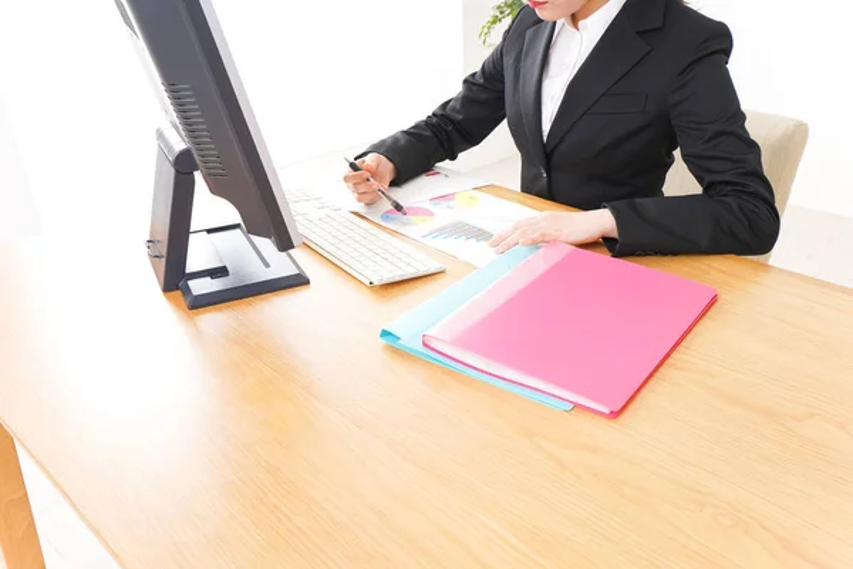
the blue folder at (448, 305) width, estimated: 18cm
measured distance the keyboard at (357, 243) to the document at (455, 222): 13cm
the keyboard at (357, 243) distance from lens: 129cm
